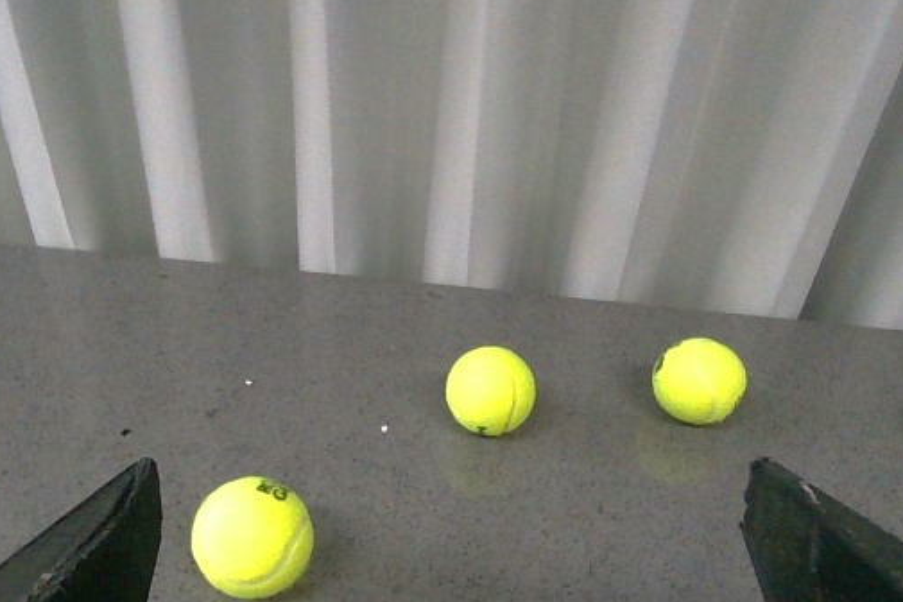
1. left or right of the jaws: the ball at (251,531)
left
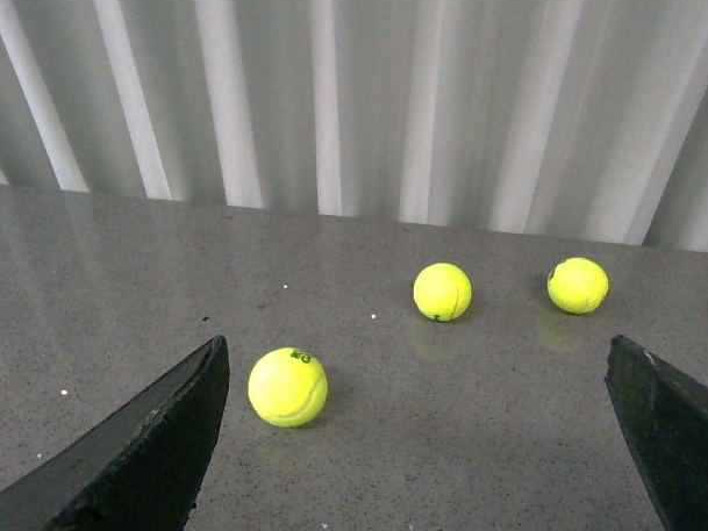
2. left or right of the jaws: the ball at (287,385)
left
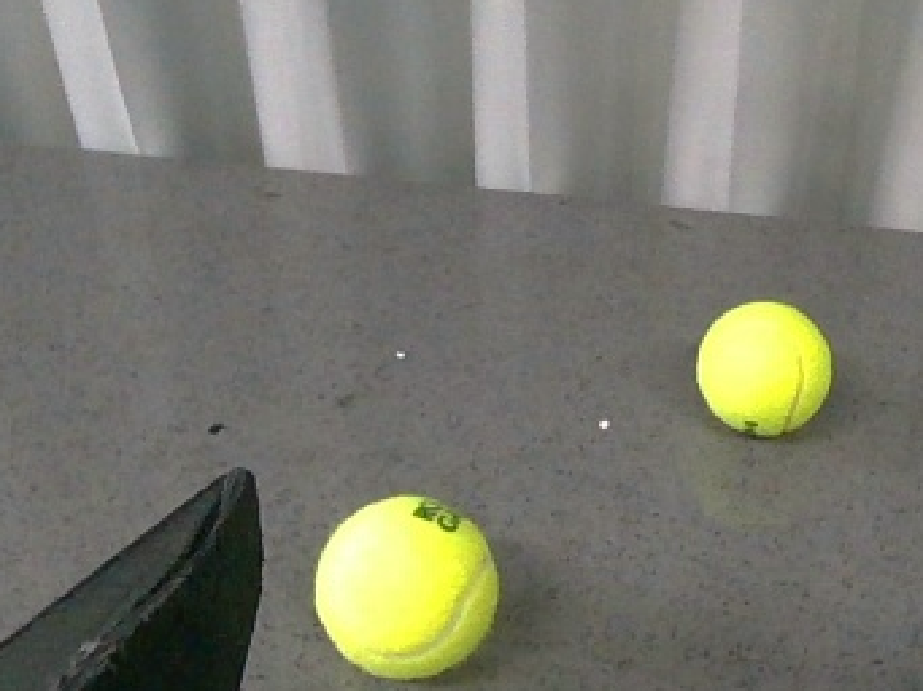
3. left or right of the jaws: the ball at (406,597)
left
